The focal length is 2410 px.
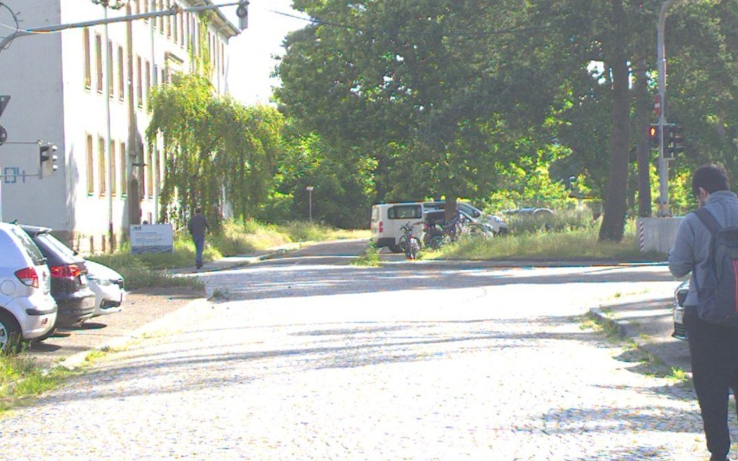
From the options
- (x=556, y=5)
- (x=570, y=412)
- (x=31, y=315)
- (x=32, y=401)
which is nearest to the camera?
(x=570, y=412)

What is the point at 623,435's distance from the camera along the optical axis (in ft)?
52.1

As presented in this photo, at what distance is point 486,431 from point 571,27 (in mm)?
49881

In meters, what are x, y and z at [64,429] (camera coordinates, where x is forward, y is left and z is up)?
(17.15, 2.17, -1.40)

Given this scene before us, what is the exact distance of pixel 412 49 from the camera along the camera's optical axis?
262ft

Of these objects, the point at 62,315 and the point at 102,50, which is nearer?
the point at 62,315

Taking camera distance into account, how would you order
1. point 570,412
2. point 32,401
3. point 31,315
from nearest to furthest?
point 570,412 → point 32,401 → point 31,315

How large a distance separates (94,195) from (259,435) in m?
59.7

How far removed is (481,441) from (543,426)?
41.8 inches

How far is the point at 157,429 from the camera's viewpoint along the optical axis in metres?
16.7

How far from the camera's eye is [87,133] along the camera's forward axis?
243 ft

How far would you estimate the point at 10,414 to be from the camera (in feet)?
62.0

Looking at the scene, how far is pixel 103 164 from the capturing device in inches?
3036

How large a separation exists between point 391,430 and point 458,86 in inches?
2512

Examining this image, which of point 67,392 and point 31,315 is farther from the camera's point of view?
point 31,315

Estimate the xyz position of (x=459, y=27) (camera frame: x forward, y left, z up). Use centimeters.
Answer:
(7950, -297, 668)

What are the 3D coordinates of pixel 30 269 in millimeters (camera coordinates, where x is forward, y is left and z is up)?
(24856, 3484, -398)

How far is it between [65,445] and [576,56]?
175 ft

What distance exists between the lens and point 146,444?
614 inches

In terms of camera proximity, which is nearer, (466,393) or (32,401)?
(466,393)

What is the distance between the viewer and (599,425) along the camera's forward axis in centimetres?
1652

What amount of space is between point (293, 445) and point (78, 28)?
50.3m

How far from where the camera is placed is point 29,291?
24.7 meters
